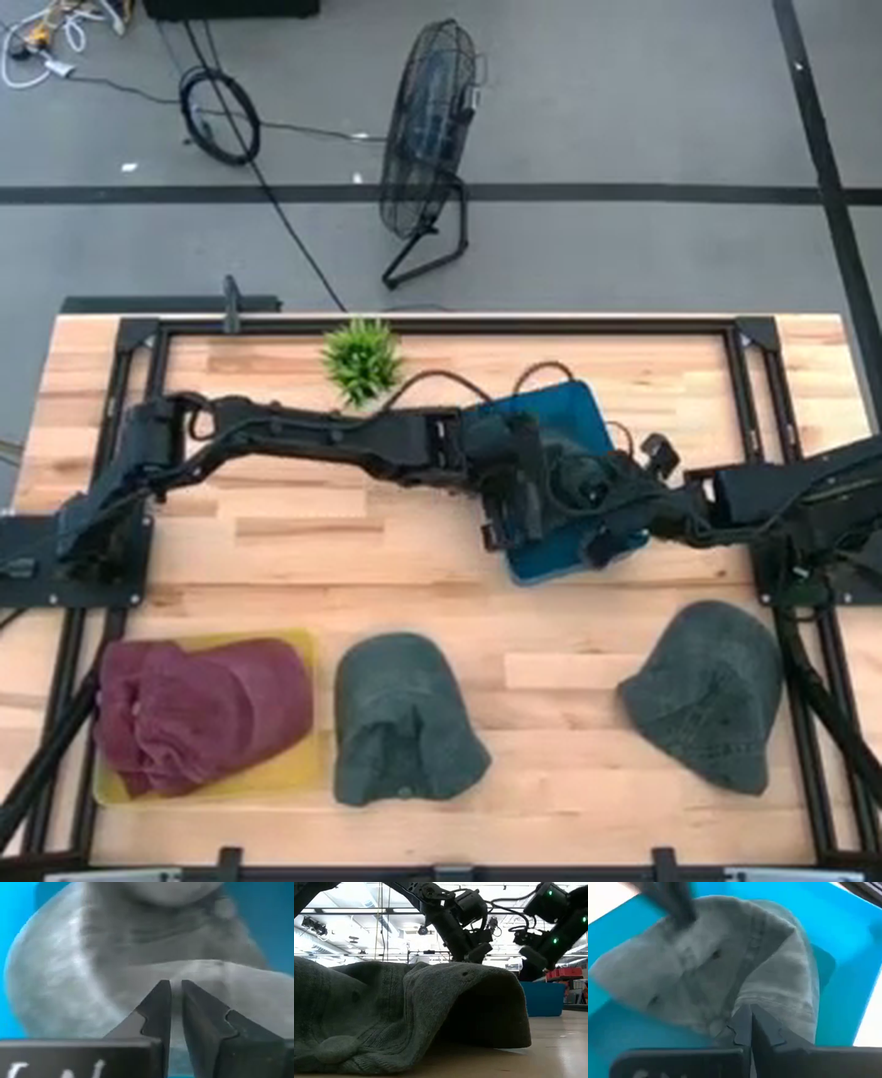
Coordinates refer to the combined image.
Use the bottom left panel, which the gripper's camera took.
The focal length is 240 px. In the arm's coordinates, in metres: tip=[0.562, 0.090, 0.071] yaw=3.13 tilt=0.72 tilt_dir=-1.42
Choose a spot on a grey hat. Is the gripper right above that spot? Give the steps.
Grey hat: at (136, 941)
Going straight down, the gripper lands at: (183, 1013)
Gap right in the picture ≈ -0.030 m
Gap up in the picture ≈ 0.046 m
Picture right, in the arm's axes = (cos(yaw), sin(yaw)) = (cos(3.13), sin(3.13)) = (-1.000, 0.012)
Picture up, in the arm's axes = (-sin(yaw), cos(yaw)) = (-0.012, -1.000)
Move = gap right × picture right + gap up × picture up = -0.030 × (-1.000, 0.012) + 0.046 × (-0.012, -1.000) = (0.029, -0.046) m
New position = tip + move = (0.562, 0.090) + (0.029, -0.046) = (0.591, 0.044) m
Length of the move = √(0.029² + (-0.046)²) = 0.054 m
Lined up (within 0.02 m)? 0.054 ≥ 0.02, so no
